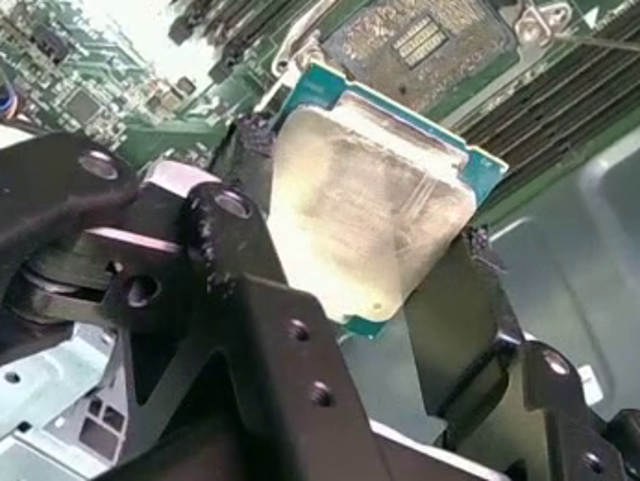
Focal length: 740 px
In this image, the depth of the spot at pixel (x=579, y=132) is roughly 31.2 centimetres.
The spot at pixel (x=457, y=241) appears at a camera distance of 15.1 centimetres.
Relative to the camera, the spot at pixel (x=576, y=123) sits at a depth of 31.0 centimetres.
